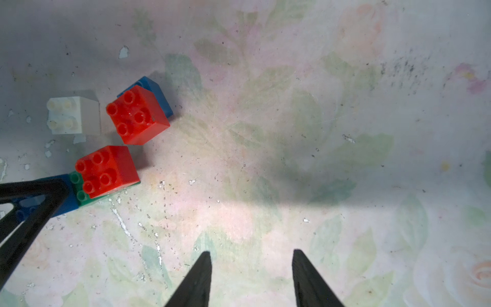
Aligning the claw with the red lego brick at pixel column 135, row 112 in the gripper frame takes 8 centimetres to the left and 6 centimetres up.
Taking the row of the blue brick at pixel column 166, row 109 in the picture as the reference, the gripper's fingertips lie below it.
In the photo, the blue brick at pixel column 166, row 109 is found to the left of the gripper.
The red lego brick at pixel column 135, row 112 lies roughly 12 centimetres from the fingertips.
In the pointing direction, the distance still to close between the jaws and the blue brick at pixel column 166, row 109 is 10 centimetres.
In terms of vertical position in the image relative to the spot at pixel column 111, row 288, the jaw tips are further up.
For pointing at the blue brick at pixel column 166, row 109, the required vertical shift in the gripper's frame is up.
